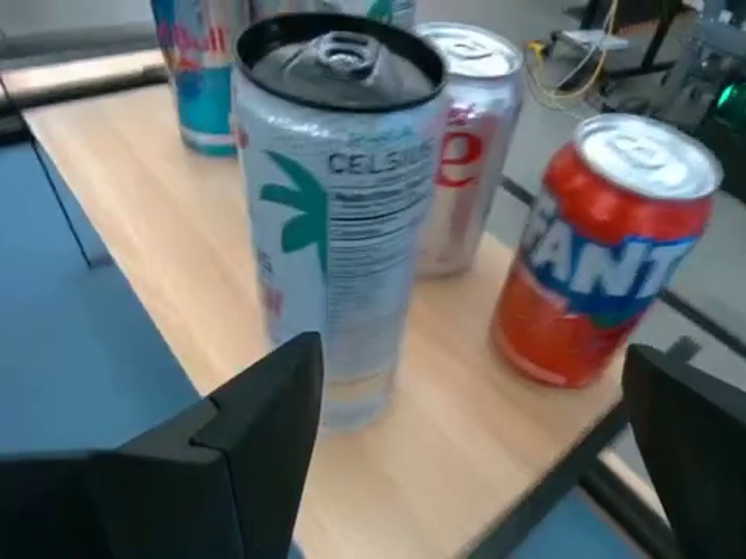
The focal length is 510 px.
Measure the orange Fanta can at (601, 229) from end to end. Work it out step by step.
Real size ≈ 12.5 cm
Edges: (508, 360), (675, 129)
Size in pixels = √((675 − 508)² + (360 − 129)²) = 285 px
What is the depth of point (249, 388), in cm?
7.6
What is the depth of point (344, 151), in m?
0.126
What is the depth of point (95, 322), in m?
0.407
